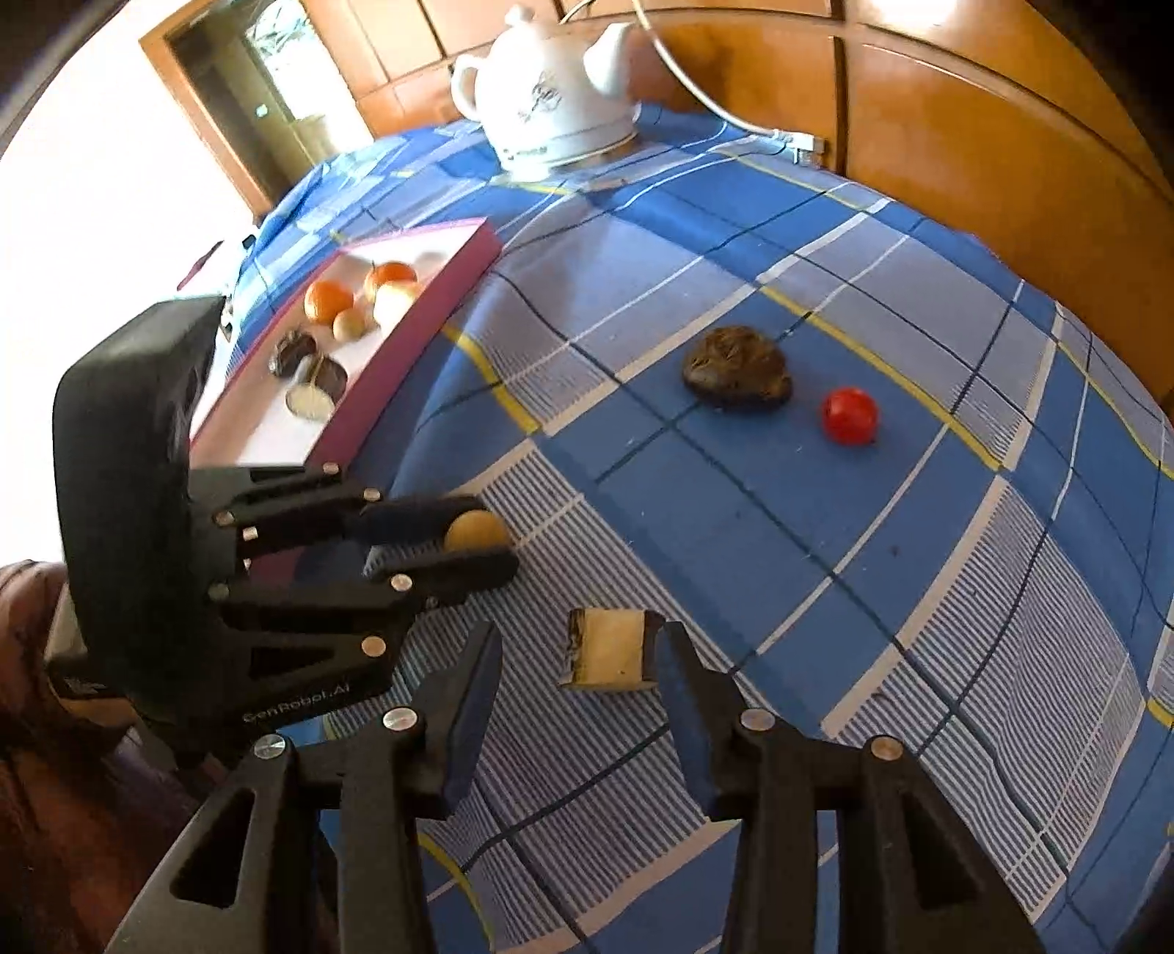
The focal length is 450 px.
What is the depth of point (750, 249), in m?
0.240
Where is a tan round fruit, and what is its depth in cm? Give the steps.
Pixel: (478, 528)
Opposite edges: (446, 532), (506, 527)
Size in the image = sqrt((506 - 446)^2 + (532 - 527)^2) = 60 px
Physical size ≈ 2.5 cm
Depth = focal length * physical size / size in the image = 450 * 2.5 / 60 = 18.8 cm
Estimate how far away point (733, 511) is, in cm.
17.4
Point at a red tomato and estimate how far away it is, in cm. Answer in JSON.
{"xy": [850, 412], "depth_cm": 16.1}
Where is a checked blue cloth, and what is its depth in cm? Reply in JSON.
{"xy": [772, 548], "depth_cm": 16.4}
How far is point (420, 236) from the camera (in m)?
0.301
